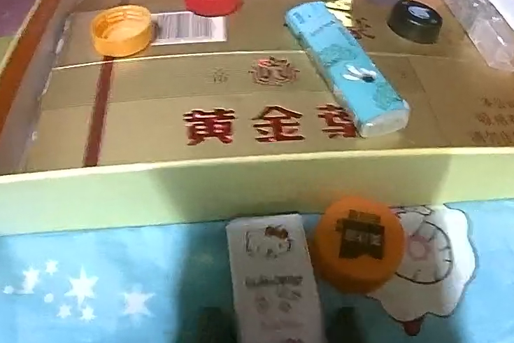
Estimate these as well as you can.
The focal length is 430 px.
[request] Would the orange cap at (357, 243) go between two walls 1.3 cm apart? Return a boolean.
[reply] false
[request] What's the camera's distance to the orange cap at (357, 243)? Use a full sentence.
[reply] Along the camera's viewing axis, the orange cap at (357, 243) is 13.2 cm out.
